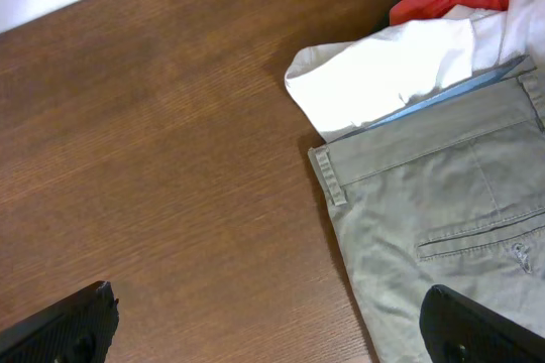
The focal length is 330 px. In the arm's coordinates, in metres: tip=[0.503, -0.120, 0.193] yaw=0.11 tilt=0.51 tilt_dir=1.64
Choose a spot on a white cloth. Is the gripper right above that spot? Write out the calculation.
White cloth: pixel (355, 80)
Spot straight below the gripper: (264, 237)
Gap right in the image: about 0.074 m
Gap up in the image: about 0.132 m
Image right, in the arm's axes = (cos(yaw), sin(yaw)) = (cos(0.11), sin(0.11)) = (0.994, 0.110)
Image up, in the arm's axes = (-sin(yaw), cos(yaw)) = (-0.110, 0.994)
Move = gap right * image right + gap up * image up = 0.074 * (0.994, 0.110) + 0.132 * (-0.110, 0.994) = (0.059, 0.139) m
New position = tip + move = (0.503, -0.120) + (0.059, 0.139) = (0.562, 0.019) m
Length of the move = sqrt(0.059^2 + 0.139^2) = 0.151 m
Lined up (within 0.02 m)? 0.151 >= 0.02, so no
